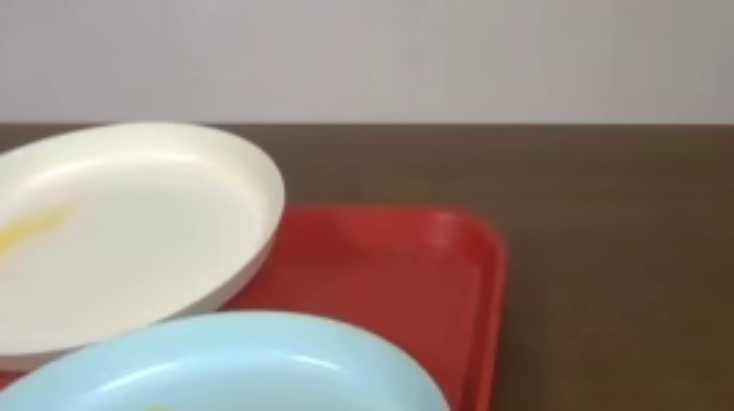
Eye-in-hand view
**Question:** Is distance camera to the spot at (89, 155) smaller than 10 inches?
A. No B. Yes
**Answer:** A

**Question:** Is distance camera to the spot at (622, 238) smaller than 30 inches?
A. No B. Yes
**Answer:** B

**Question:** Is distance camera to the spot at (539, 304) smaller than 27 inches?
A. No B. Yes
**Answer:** B

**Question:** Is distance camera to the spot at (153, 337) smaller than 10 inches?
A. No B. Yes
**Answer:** A

